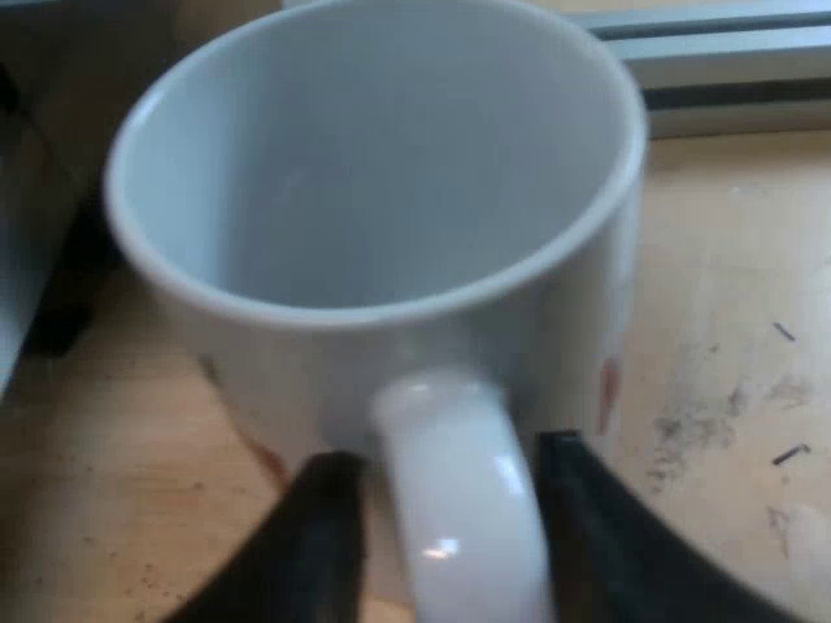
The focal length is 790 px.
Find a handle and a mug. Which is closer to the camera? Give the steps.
Handle: pixel (457, 500), depth ~ 9.4 cm
Mug: pixel (377, 195), depth ~ 17.2 cm
Depths: 9.4 < 17.2
Answer: handle
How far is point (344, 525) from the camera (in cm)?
9.5
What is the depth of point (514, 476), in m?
0.10
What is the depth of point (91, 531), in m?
0.19
